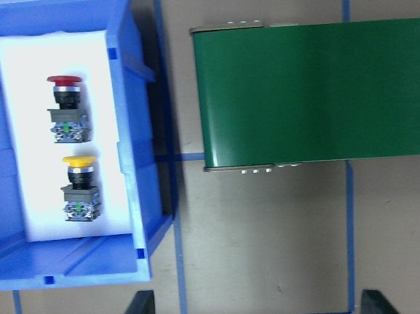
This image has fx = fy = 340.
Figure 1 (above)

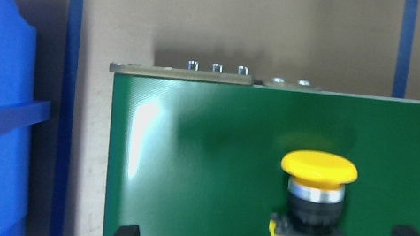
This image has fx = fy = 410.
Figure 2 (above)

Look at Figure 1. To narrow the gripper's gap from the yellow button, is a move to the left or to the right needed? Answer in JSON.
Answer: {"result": "left"}
